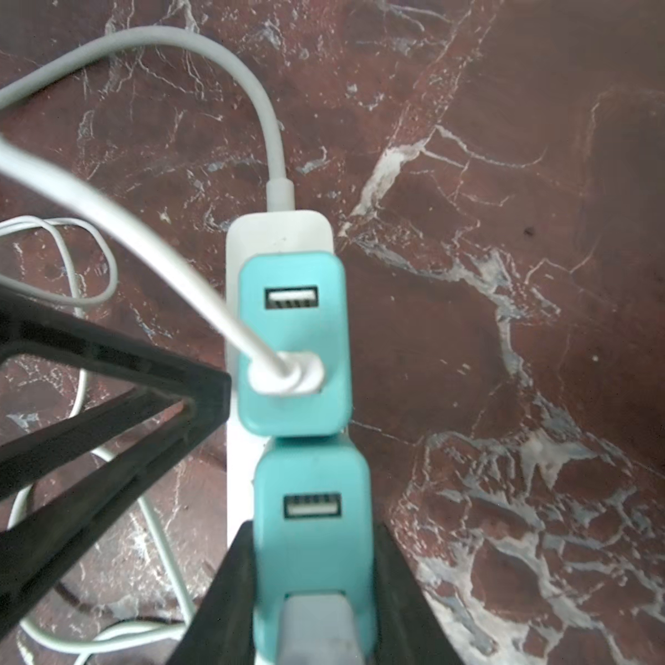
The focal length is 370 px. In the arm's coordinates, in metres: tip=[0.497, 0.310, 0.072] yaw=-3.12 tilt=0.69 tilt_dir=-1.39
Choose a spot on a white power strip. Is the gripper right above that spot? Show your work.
White power strip: at (278, 230)
Going straight down, the gripper lands at: (312, 540)
Error right in the picture ≈ -0.016 m
Error up in the picture ≈ 0.091 m
Picture right, in the arm's axes = (cos(yaw), sin(yaw)) = (cos(-3.12), sin(-3.12)) = (-1.000, -0.022)
Picture up, in the arm's axes = (-sin(yaw), cos(yaw)) = (0.022, -1.000)
Move = error right · picture right + error up · picture up = -0.016 · (-1.000, -0.022) + 0.091 · (0.022, -1.000) = (0.018, -0.091) m
New position = tip + move = (0.497, 0.310) + (0.018, -0.091) = (0.515, 0.219) m
Distance to move = √(0.018² + (-0.091)²) = 0.093 m
Lined up (within 0.02 m)? 0.093 ≥ 0.02, so no
